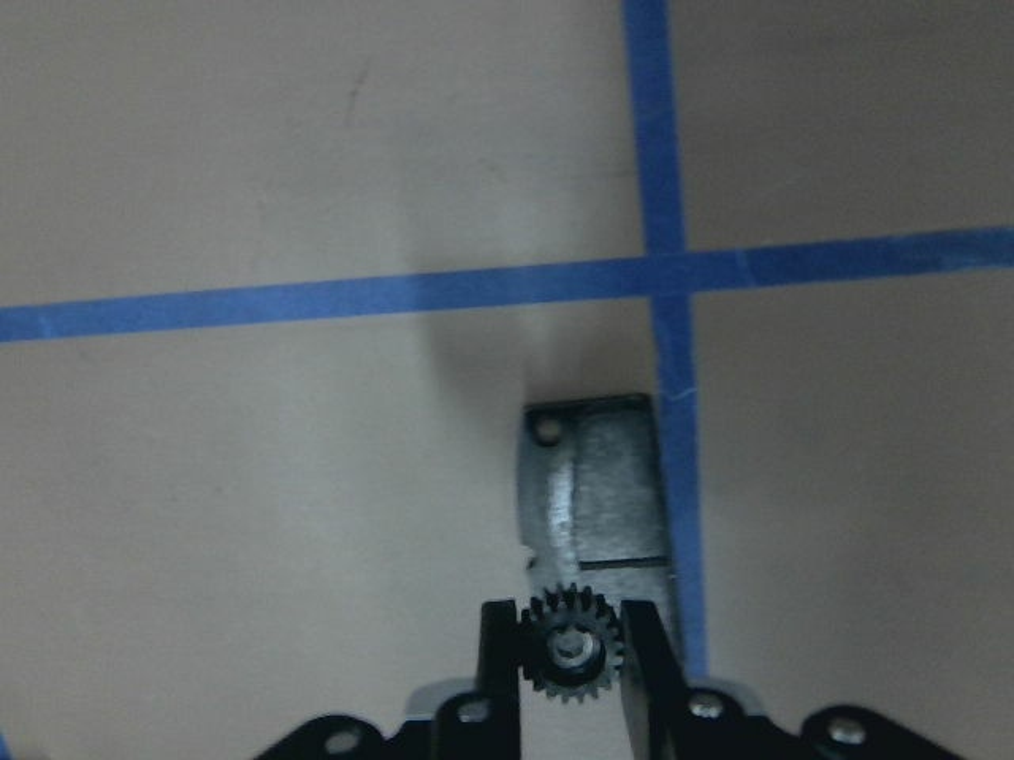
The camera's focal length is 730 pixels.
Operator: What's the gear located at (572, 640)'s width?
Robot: 1.9 centimetres.
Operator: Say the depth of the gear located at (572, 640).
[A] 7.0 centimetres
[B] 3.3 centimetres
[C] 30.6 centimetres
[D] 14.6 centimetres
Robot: D
